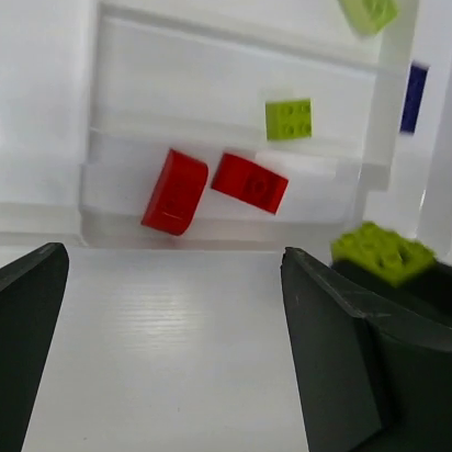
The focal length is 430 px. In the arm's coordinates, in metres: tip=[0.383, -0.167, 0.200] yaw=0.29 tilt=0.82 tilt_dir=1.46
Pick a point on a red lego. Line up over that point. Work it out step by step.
Red lego: at (182, 180)
Going straight down, the gripper lands at: (83, 197)
Gap right in the picture: about 0.070 m
Gap up in the picture: about 0.013 m
Picture right, in the arm's axes = (cos(yaw), sin(yaw)) = (cos(0.29), sin(0.29)) = (0.958, 0.286)
Picture up, in the arm's axes = (-sin(yaw), cos(yaw)) = (-0.286, 0.958)
Move = gap right * picture right + gap up * picture up = 0.070 * (0.958, 0.286) + 0.013 * (-0.286, 0.958) = (0.063, 0.032) m
Target = tip + move = (0.383, -0.167) + (0.063, 0.032) = (0.446, -0.135) m
Length of the move = sqrt(0.063^2 + 0.032^2) = 0.071 m
Lined up to begin with (within 0.02 m)? 0.071 >= 0.02, so no
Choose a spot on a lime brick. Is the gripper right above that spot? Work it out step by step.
Lime brick: at (395, 258)
Going straight down, the gripper lands at: (83, 197)
Gap right in the picture: about 0.147 m
Gap up in the picture: about -0.023 m
Picture right, in the arm's axes = (cos(yaw), sin(yaw)) = (cos(0.29), sin(0.29)) = (0.958, 0.286)
Picture up, in the arm's axes = (-sin(yaw), cos(yaw)) = (-0.286, 0.958)
Move = gap right * picture right + gap up * picture up = 0.147 * (0.958, 0.286) + (-0.023) * (-0.286, 0.958) = (0.147, 0.020) m
Target = tip + move = (0.383, -0.167) + (0.147, 0.020) = (0.530, -0.147) m
Length of the move = sqrt(0.147^2 + 0.020^2) = 0.148 m
Lined up (within 0.02 m)? 0.148 >= 0.02, so no
